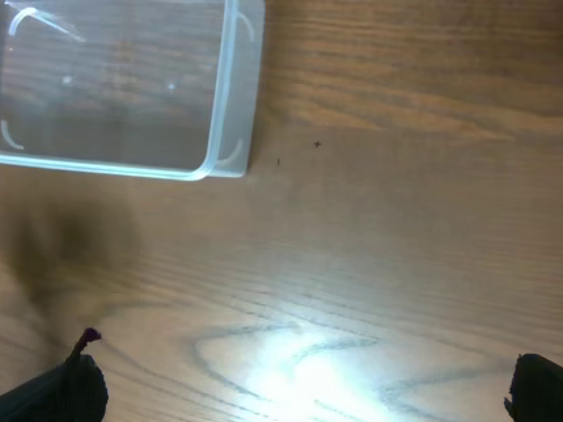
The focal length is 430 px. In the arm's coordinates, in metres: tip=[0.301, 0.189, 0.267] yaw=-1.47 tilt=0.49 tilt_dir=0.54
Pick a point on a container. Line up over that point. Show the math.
Container: pixel (88, 85)
Where the gripper would land: (377, 277)
Offset right in the image ~ -0.287 m
Offset up in the image ~ 0.188 m
Image right, in the arm's axes = (cos(yaw), sin(yaw)) = (cos(-1.47), sin(-1.47)) = (0.101, -0.995)
Image up, in the arm's axes = (-sin(yaw), cos(yaw)) = (0.995, 0.101)
Move = offset right * image right + offset up * image up = -0.287 * (0.101, -0.995) + 0.188 * (0.995, 0.101) = (0.158, 0.305) m
Goal = tip + move = (0.301, 0.189) + (0.158, 0.305) = (0.459, 0.494) m
Length of the move = sqrt(0.158**2 + 0.305**2) = 0.343 m
Lined up before moving (within 0.02 m)? 0.343 >= 0.02, so no
